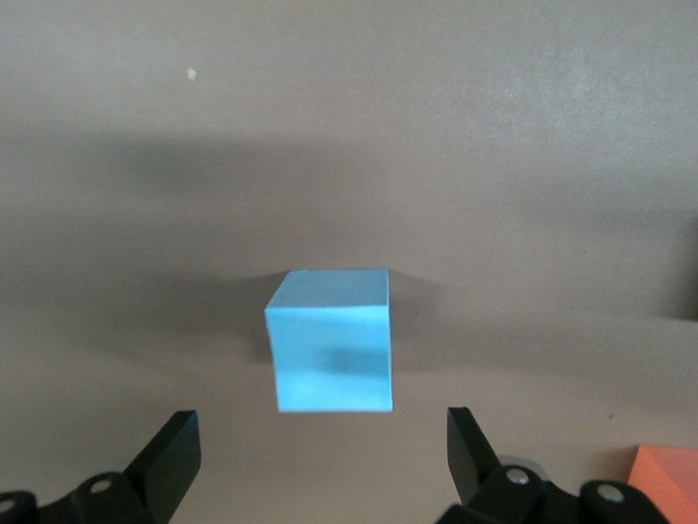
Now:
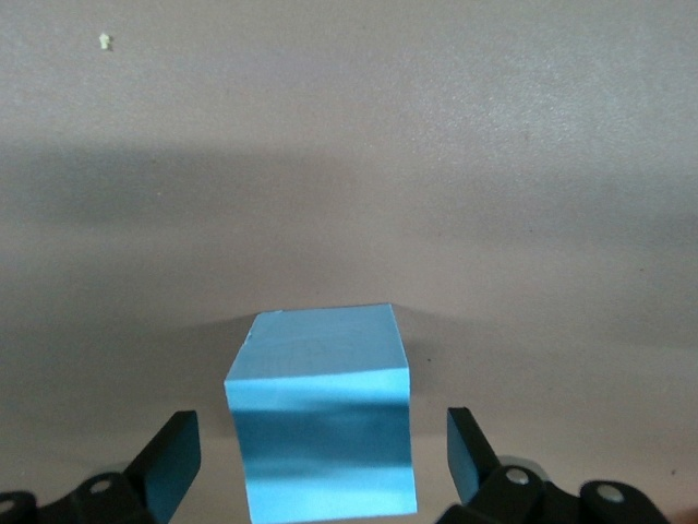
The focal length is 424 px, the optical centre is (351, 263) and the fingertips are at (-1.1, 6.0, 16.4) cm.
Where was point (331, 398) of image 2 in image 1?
[336, 324]
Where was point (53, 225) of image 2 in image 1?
[148, 201]
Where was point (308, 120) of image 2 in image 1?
[330, 131]
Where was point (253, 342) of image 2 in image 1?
[285, 287]
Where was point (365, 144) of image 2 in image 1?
[372, 149]
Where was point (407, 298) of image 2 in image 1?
[400, 265]
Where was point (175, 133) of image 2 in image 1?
[236, 138]
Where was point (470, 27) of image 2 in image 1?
[451, 66]
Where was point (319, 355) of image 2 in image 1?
[329, 297]
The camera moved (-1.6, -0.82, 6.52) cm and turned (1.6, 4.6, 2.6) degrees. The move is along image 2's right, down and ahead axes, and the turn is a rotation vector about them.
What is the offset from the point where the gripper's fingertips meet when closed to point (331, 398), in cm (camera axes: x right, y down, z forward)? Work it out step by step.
In image 1: (336, 324)
Lens distortion: small
With the camera's turn undone = (336, 324) rotated by (-1.6, -4.6, -2.6) degrees = (305, 338)
Shift in y = 338 − 398 = -60 px
Pixels from centre = 338 − 263 = 75 px
Depth = (focal length × move down − pixels from centre × move ahead) ÷ shift = (424 × (-0.82) − 75 × 6.52) ÷ (-60) = (-347.68 − 489) ÷ (-60) = -836.68 ÷ (-60) = 13.9 cm
Right of the camera = (x − centre x) × depth ÷ focal length = (331 − 351) × 13.9 ÷ 424 = -0.7 cm
Down from the camera = (y − centre y) × depth ÷ focal length = (398 − 263) × 13.9 ÷ 424 = 4.4 cm
From the fingertips = (right, down, depth) − fingertips = (-0.7, 4.4, 13.9) − (-1.1, 6.0, 16.4) = (0.4, -1.6, -2.5) cm
Between the fingers? maybe
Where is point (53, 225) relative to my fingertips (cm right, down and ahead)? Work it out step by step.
In image 1: (148, 201)
Lens distortion: small
With the camera's turn undone = (148, 201) rotated by (-1.6, -4.6, -2.6) degrees = (103, 221)
Shift in x = 103 − 53 = 50 px
Pixels from centre = 103 − 351 = -248 px
Depth = (focal length × move right − pixels from centre × move ahead) ÷ shift = (424 × (-1.6) − (-248) × 6.52) ÷ 50 = (-678.4 − (-1616.96)) ÷ 50 = 938.56 ÷ 50 = 18.8 cm
Right of the camera ≈ -13.4 cm
Down from the camera ≈ -1.7 cm
From the fingertips = (right, down, depth) − fingertips = (-13.4, -1.7, 18.8) − (-1.1, 6.0, 16.4) = (-12.3, -7.7, 2.4) cm
Between the fingers? no
